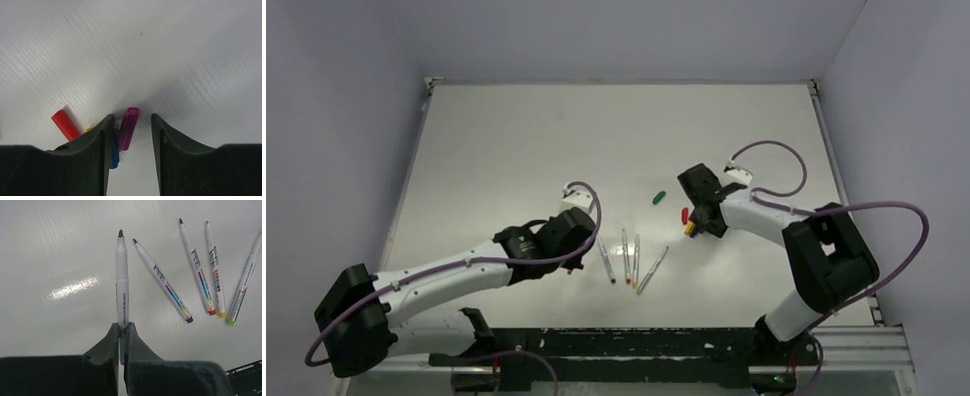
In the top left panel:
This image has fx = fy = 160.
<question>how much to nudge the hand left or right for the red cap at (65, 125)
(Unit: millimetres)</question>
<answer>left: 61 millimetres</answer>
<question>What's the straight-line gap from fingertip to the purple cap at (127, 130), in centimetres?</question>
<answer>1.3 centimetres</answer>
